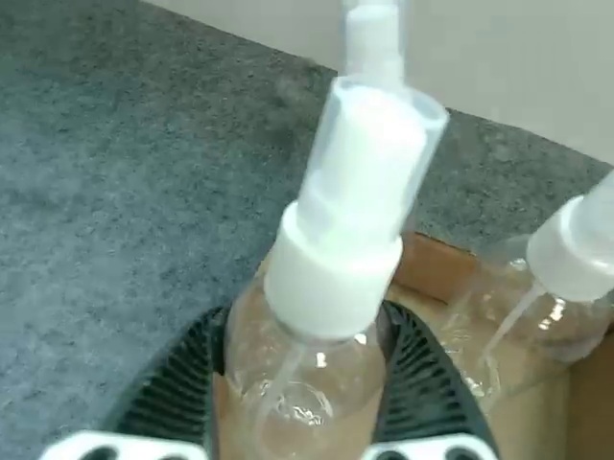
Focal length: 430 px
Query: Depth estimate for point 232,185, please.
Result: Approximately 262 mm.
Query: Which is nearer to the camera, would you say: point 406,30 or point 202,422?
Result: Point 202,422.
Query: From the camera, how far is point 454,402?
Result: Approximately 85 mm.
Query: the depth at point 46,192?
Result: Approximately 253 mm.
